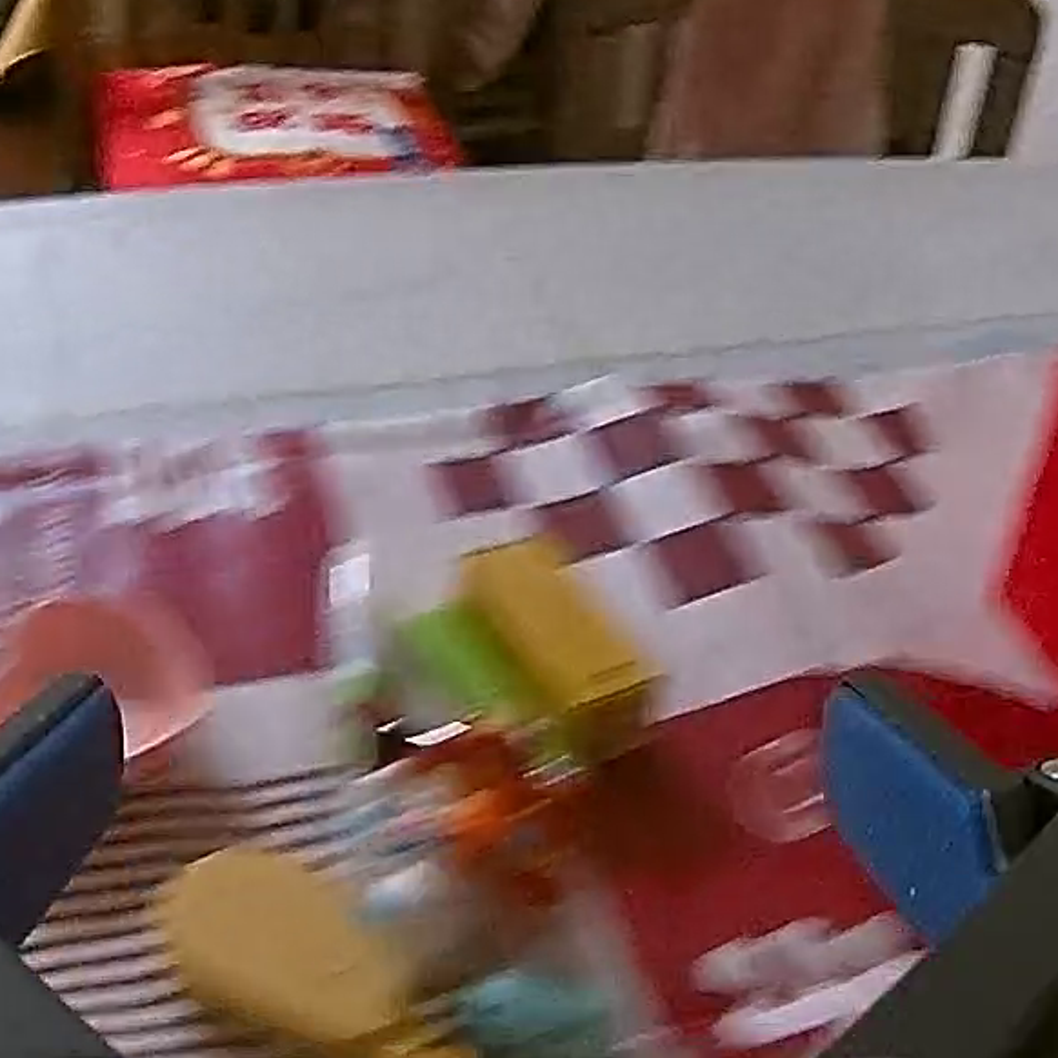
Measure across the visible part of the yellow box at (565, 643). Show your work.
Actual size ≈ 7.4 cm
Opposite edges: (493, 549), (638, 738)
Size in pixels = √((638 - 493)² + (738 - 549)²) = 238 px
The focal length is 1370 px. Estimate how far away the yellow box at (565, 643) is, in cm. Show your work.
Depth = focal length · actual size / size in pixels = 1370 · 7.4 / 238 = 42.6 cm
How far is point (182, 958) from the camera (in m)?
0.303
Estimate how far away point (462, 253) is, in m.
0.649
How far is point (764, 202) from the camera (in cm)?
72.7
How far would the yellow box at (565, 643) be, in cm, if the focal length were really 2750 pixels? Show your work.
Depth = focal length · actual size / size in pixels = 2750 · 7.4 / 238 = 85.5 cm
